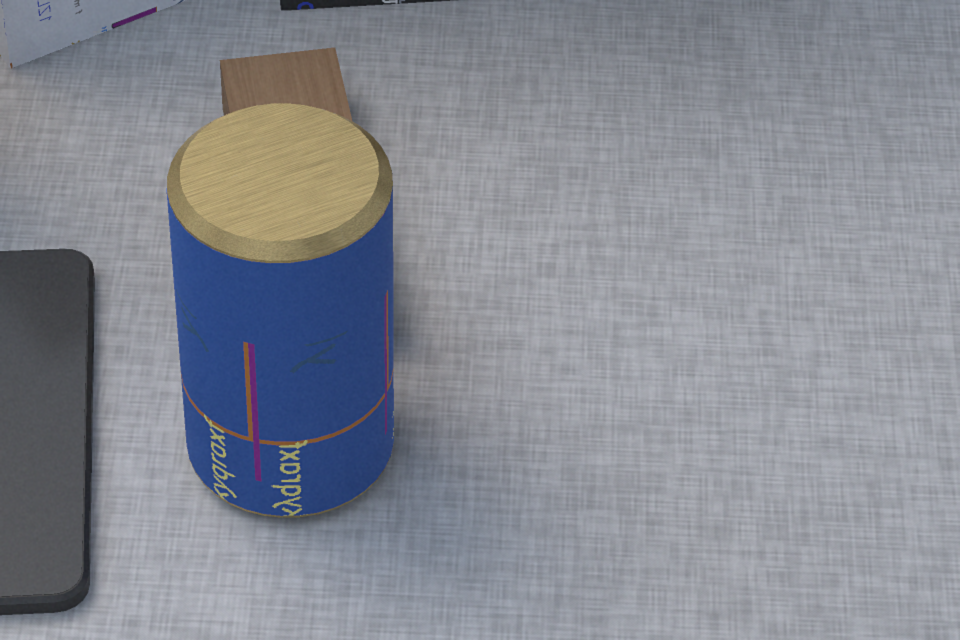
Q: Please report the distance between the lens and the can at (284, 307).
A. 34.9 inches B. 74.5 inches
A: A. 34.9 inches
Q: Farther one, point (308, 322) or point (650, 286)?
A. point (650, 286) B. point (308, 322)
A: A. point (650, 286)
Q: Could you estimate how far point (294, 370) is from the camera?
A. 35.6 inches B. 18.3 inches
A: A. 35.6 inches
Q: What is the Euclidean distance between the can at (284, 307) and point (431, 577)?
A. 9.3 inches B. 4.3 inches
A: B. 4.3 inches
